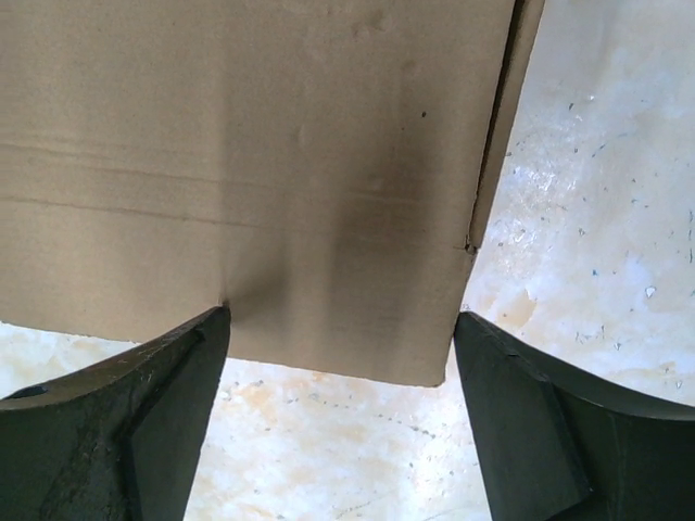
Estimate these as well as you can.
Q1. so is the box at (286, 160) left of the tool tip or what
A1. yes

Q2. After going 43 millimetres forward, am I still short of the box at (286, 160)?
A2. no

